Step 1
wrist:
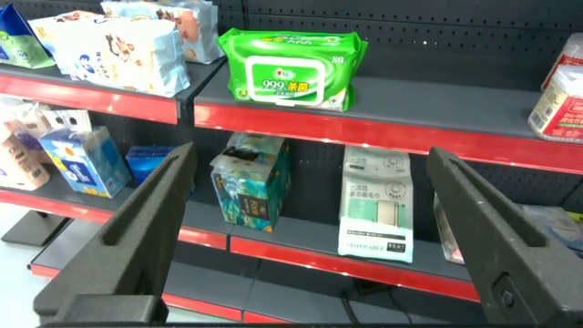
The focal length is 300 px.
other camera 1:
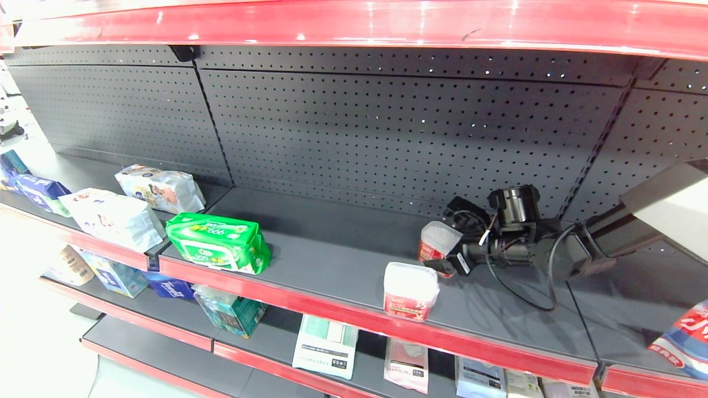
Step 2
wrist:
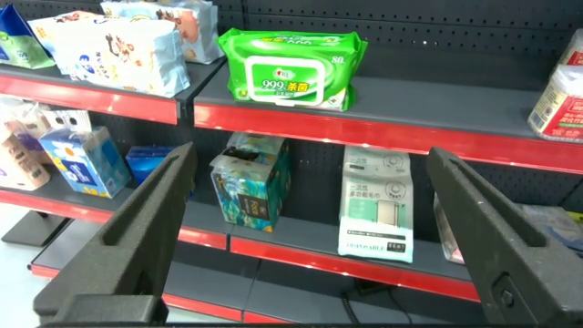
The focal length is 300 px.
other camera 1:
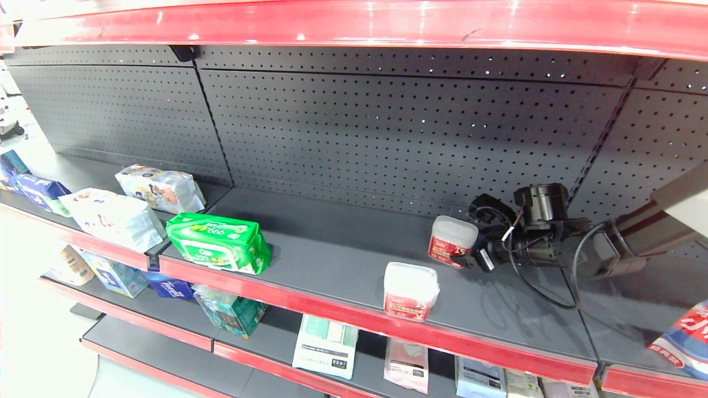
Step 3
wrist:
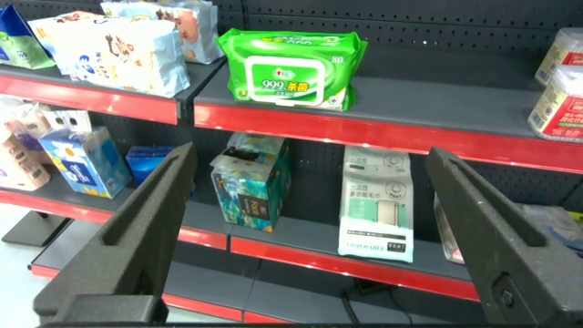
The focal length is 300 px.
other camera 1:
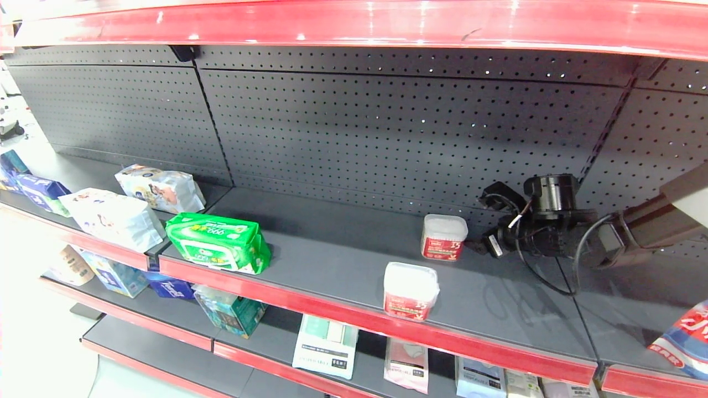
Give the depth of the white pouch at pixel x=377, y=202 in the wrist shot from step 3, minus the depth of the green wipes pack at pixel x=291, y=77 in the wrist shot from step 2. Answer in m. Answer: 0.282 m.
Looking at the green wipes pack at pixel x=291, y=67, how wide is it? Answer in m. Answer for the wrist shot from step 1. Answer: 0.105 m.
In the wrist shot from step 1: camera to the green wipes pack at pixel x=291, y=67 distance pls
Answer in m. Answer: 0.416 m.
